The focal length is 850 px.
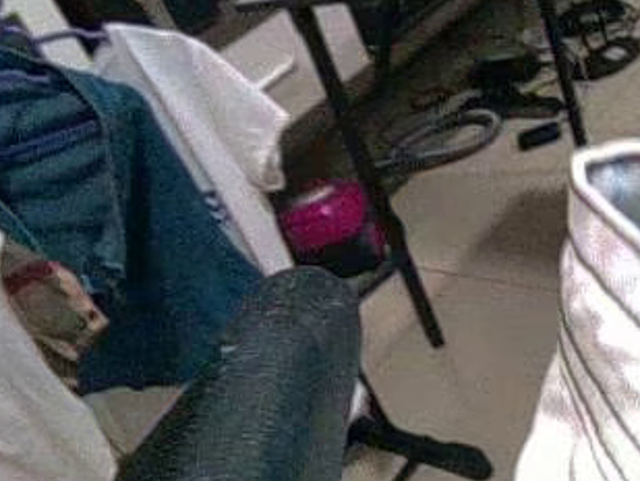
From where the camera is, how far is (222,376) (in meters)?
0.074

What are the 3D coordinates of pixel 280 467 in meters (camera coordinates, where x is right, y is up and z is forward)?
(-0.003, -0.018, 0.066)

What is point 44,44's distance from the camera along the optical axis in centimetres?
93.4

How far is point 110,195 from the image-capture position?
0.874 meters

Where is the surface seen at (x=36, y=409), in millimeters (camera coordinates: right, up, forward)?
(-280, -169, 884)

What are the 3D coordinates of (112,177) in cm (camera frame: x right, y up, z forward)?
(-20.2, 6.2, 87.1)

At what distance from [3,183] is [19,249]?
0.515ft

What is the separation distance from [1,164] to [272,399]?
90.7 cm

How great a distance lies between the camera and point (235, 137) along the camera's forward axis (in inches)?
38.25

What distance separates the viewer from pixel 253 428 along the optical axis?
6.8 cm

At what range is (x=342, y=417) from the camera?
81 millimetres

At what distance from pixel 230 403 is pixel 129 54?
2.912 feet

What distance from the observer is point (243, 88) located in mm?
957

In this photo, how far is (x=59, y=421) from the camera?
896 millimetres

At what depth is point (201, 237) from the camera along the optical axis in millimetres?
971
